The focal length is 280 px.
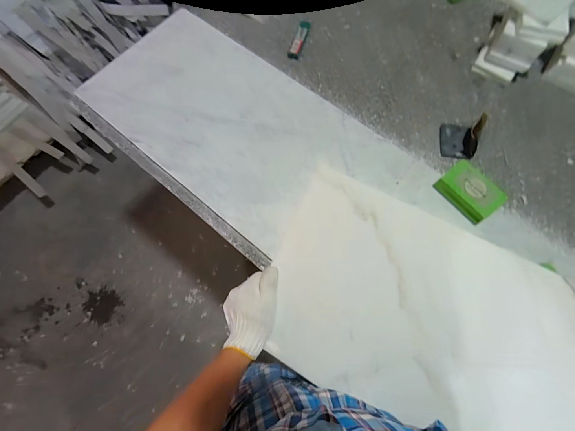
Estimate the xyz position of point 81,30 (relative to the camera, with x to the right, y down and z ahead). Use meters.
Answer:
(-0.904, -0.814, 1.210)

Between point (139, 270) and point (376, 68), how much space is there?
1218mm

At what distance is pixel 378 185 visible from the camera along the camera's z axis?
1.581 feet

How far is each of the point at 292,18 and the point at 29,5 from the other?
1.18m

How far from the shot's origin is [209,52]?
0.58m

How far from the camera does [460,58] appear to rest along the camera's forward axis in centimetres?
59.2

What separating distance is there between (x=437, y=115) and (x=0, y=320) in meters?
1.78

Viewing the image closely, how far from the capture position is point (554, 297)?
0.33m

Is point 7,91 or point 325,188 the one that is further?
point 7,91

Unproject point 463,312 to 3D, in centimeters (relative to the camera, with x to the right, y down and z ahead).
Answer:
(23.6, 13.0, 37.0)

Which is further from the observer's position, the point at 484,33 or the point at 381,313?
the point at 484,33

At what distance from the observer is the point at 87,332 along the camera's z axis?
1.17 m

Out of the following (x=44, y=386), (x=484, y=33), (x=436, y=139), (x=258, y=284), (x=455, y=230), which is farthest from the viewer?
(x=44, y=386)

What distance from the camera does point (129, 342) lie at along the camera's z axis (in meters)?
1.16

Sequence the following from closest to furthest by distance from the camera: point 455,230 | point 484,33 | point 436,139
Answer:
1. point 455,230
2. point 436,139
3. point 484,33

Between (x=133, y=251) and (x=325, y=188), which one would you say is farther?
(x=133, y=251)

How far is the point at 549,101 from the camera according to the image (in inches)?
21.32

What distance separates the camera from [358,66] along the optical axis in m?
0.59

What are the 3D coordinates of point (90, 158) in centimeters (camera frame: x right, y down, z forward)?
(-97.8, -28.2, 137.2)

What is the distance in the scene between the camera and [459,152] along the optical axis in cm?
51.2

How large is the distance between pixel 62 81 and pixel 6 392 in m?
1.38

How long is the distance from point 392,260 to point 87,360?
4.393 ft

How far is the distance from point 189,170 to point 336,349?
1.267 feet
